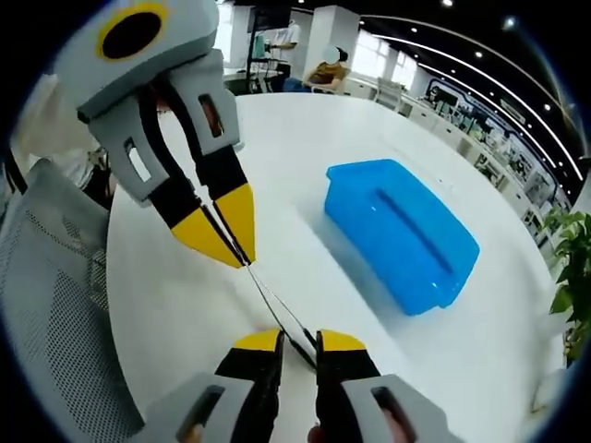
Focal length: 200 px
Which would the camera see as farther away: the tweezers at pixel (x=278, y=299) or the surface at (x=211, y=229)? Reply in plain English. That's the tweezers at pixel (x=278, y=299).
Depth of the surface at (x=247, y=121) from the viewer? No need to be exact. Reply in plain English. I'd say 38 centimetres.
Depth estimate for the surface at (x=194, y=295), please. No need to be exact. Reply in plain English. Its depth is about 14 centimetres.
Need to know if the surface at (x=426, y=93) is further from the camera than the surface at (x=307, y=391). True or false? True.
